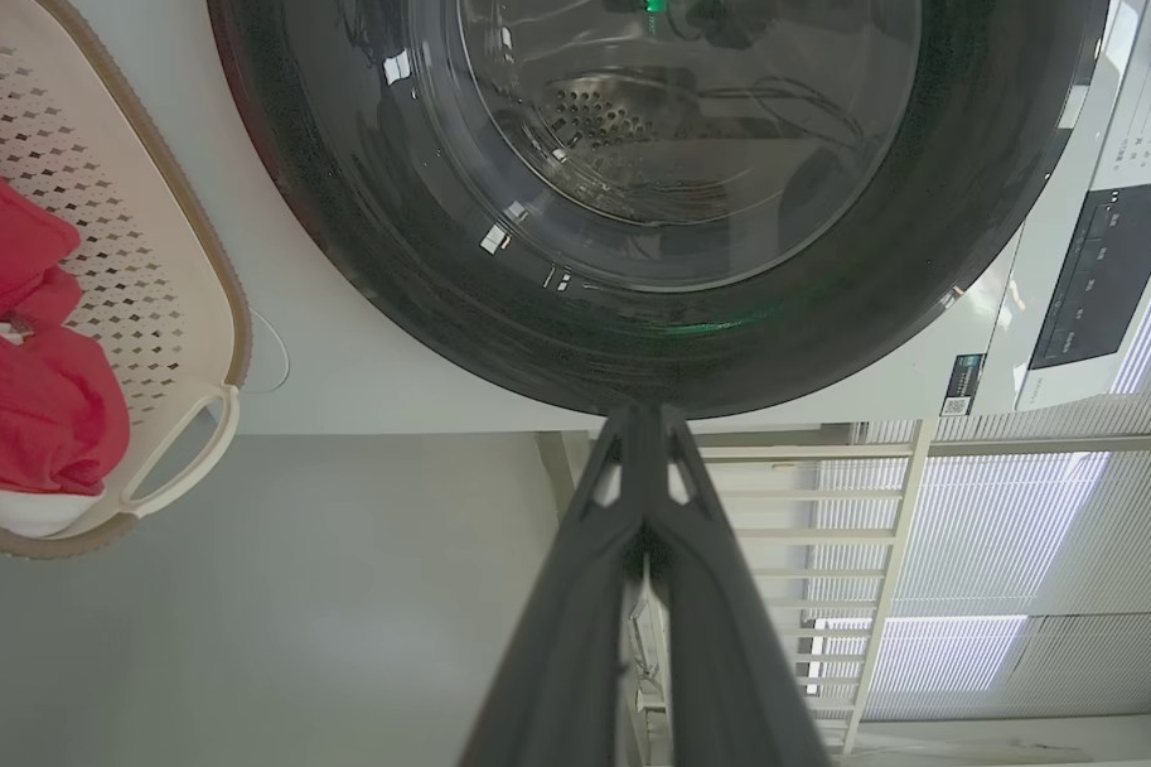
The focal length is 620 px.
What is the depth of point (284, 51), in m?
0.337
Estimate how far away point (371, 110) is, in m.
0.366
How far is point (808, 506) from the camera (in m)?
2.019
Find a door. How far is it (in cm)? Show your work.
Location: (361, 254)
Opposite edges: (255, 146), (1060, 146)
Span in pixels = 1060 - 255 = 805 px
Real span ~ 47.7 cm
Depth = focal length * real span / span in pixels = 620 * 47.7 / 805 = 36.7 cm
